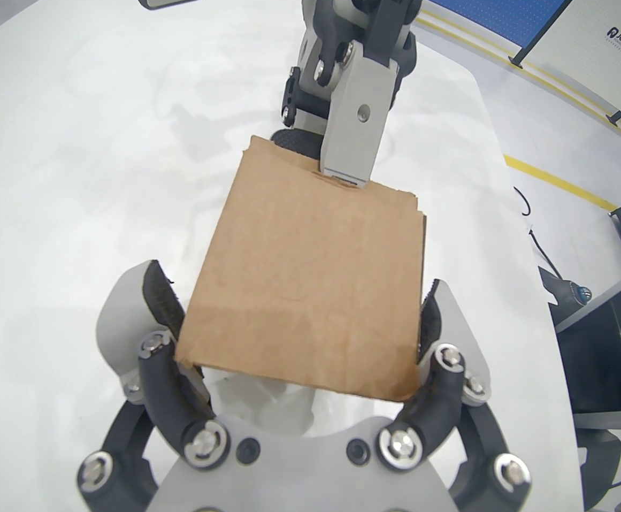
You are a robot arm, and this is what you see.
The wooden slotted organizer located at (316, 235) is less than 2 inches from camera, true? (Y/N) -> not in view
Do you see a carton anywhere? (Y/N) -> Y
